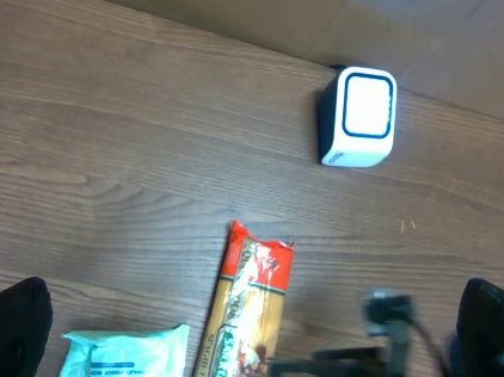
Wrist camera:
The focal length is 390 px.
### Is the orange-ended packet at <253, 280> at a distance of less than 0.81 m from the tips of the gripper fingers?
Yes.

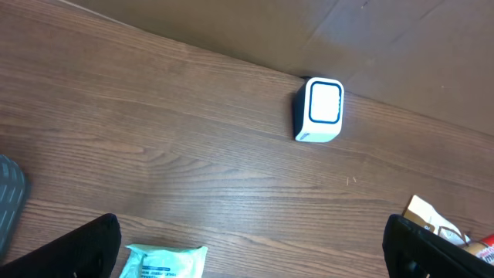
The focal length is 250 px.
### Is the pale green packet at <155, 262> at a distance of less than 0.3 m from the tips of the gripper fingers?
No.

